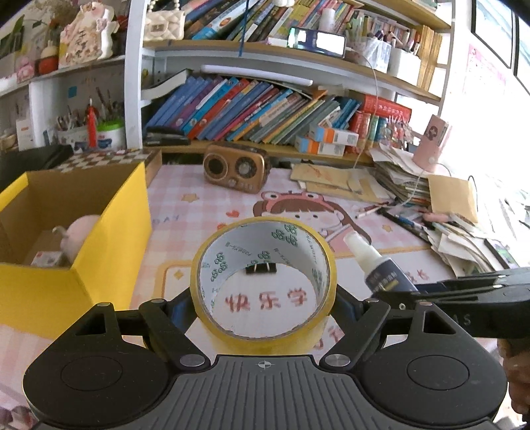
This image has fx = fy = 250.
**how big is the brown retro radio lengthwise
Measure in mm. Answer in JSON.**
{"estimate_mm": 138}

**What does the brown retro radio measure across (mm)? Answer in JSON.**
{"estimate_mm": 90}

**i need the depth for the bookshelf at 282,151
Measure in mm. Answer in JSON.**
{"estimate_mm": 661}

